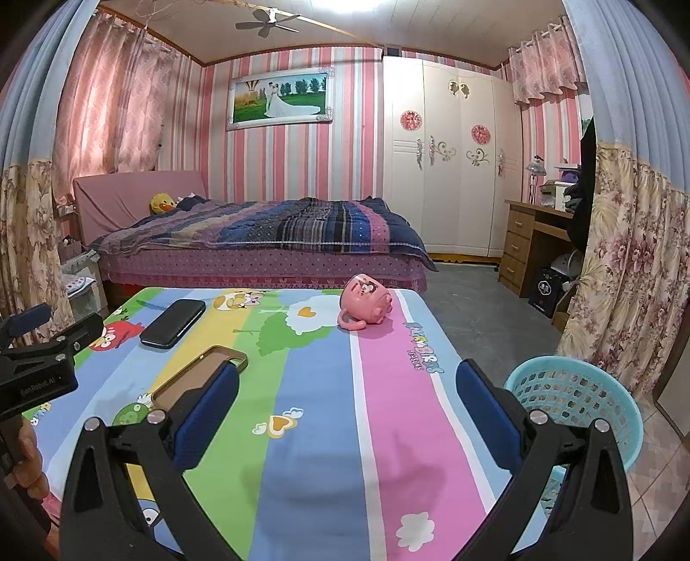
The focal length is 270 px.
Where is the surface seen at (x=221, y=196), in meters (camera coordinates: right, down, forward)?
(-1.608, -1.112, 3.020)

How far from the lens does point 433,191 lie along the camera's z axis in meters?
2.410

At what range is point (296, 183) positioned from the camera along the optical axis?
2986 mm

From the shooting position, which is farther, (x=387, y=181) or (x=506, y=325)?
(x=387, y=181)

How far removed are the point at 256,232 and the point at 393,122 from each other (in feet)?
5.996

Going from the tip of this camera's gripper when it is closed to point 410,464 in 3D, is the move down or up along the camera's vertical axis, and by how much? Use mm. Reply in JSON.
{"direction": "down", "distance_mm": 141}

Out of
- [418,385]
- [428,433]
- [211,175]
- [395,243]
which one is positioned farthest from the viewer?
[211,175]

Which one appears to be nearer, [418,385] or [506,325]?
[418,385]

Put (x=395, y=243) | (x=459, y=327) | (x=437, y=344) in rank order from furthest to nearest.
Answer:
(x=459, y=327)
(x=395, y=243)
(x=437, y=344)

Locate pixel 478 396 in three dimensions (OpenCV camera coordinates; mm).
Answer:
(50, 43, 86)

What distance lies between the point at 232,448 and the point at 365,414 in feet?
0.510

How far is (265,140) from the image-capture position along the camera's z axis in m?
2.781

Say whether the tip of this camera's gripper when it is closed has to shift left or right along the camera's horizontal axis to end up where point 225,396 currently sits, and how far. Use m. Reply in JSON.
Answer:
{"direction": "left", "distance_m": 0.049}

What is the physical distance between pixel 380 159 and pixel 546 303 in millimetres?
2343

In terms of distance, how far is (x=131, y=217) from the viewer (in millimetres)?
1669

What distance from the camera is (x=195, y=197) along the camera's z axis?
2518 millimetres

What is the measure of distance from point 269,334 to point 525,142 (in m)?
3.169

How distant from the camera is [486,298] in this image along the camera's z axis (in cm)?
180.1

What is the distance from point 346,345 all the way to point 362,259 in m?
0.819

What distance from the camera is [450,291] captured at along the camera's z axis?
6.219 ft

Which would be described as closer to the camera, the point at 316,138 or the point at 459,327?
the point at 459,327

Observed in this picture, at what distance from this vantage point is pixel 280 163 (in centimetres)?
289.4

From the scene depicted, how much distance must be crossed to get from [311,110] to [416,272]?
8.453ft

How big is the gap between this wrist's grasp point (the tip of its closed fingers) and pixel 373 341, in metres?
0.298

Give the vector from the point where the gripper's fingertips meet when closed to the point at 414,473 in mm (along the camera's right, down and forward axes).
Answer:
(64, 145, 71)

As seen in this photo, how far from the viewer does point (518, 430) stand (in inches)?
2.34

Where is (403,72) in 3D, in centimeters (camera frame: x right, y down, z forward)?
(56.8, -209.3, 198.2)
